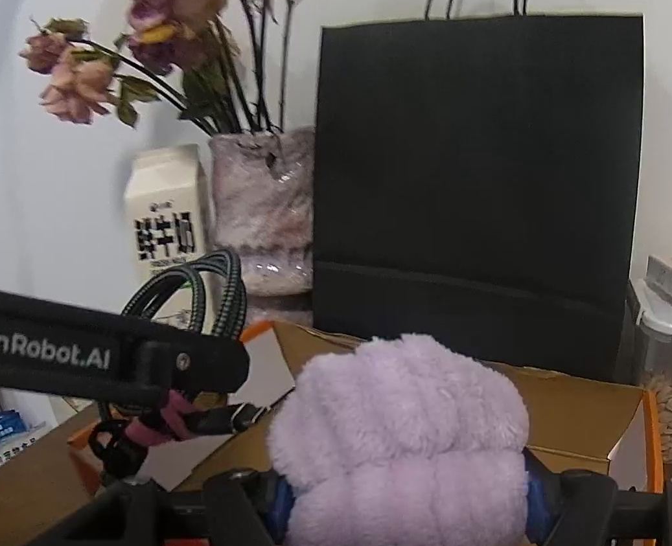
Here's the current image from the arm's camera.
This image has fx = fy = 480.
Depth to point column 501, row 102, please. Estimated at 0.293m.
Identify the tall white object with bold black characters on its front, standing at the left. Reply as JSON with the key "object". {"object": "milk carton"}
Report the depth value at the rolled fluffy lilac towel at column 402, row 440. The depth is 0.095m.
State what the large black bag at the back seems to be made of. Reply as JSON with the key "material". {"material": "paper"}
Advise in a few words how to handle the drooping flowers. Gently by the stems, avoiding the petals.
